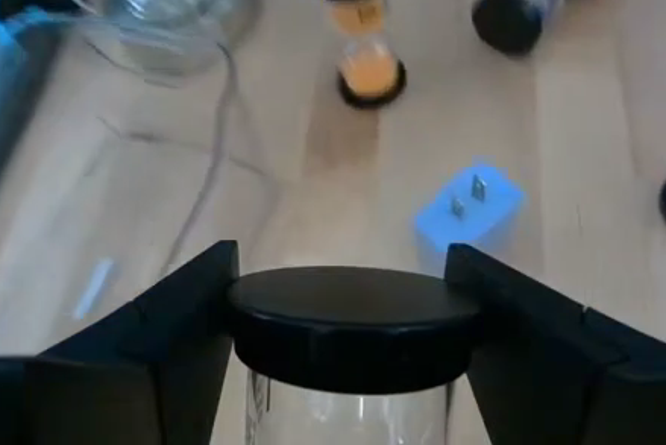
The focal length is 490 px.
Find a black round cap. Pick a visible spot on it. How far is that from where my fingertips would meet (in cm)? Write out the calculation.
Where the fingertips would meet: pixel (339, 264), depth ≈ 11.0 cm
Black round cap: pixel (361, 331), depth ≈ 7.1 cm
Forward = object depth - fingertip depth = 7.1 - 11.0 = -3.9 cm
Right of the fingertips ≈ 0.0 cm
Down from the fingertips ≈ 0.3 cm
Total distance = √(forward² + right² + down²) = √((-3.9)² + 0.0² + 0.3²) = 3.9 cm
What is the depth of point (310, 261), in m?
0.286
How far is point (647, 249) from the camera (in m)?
0.244
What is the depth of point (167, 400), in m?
0.064
